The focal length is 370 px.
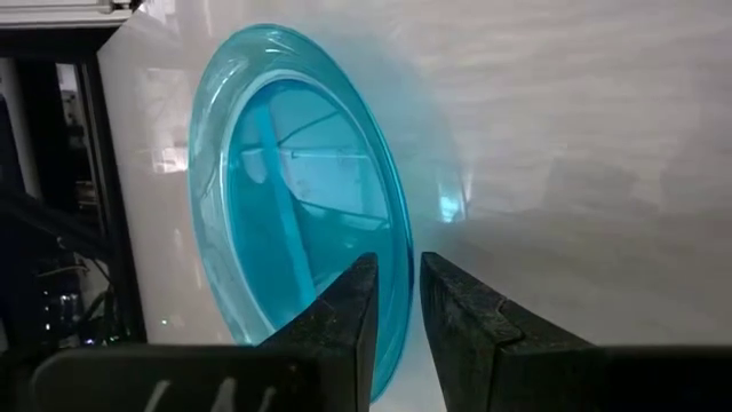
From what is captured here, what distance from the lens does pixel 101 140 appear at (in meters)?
0.37

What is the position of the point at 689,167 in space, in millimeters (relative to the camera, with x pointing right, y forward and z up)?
(54, 61, 7)

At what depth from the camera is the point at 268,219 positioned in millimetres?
181

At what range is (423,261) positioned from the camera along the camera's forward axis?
0.327 feet

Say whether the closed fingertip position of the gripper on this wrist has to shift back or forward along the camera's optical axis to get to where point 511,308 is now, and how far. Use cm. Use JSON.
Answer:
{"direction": "back", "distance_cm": 4.0}

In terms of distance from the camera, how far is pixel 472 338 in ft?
0.22

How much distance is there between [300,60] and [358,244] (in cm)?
7.3

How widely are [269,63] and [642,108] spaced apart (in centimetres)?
13.8

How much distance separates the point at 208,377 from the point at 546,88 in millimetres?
76

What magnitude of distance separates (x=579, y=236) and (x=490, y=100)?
3.5 centimetres

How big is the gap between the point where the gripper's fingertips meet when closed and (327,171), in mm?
54

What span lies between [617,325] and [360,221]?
8.1 cm

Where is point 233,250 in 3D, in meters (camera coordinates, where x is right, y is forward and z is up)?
(-0.074, 0.203, -0.022)

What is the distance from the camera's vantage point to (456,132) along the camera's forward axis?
9.0 centimetres

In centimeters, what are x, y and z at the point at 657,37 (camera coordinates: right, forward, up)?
(4.8, 6.1, 2.9)

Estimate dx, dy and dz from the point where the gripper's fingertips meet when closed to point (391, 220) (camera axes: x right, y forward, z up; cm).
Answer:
(-0.3, 0.7, 1.6)

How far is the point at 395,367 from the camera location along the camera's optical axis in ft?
0.40

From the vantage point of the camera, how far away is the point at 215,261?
219 mm

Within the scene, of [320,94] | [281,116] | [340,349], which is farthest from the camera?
[281,116]

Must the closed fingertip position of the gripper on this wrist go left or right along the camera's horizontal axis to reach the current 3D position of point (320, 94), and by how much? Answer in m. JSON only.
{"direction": "left", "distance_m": 0.028}

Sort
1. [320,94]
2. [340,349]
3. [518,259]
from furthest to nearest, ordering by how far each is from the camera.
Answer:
[320,94] > [518,259] > [340,349]

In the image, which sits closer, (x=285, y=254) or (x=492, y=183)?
(x=492, y=183)

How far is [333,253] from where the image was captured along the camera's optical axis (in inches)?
5.72

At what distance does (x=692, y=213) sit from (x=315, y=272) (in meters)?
0.12

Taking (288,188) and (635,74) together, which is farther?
(288,188)

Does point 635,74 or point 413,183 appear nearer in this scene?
point 635,74

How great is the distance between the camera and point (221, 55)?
0.19 meters
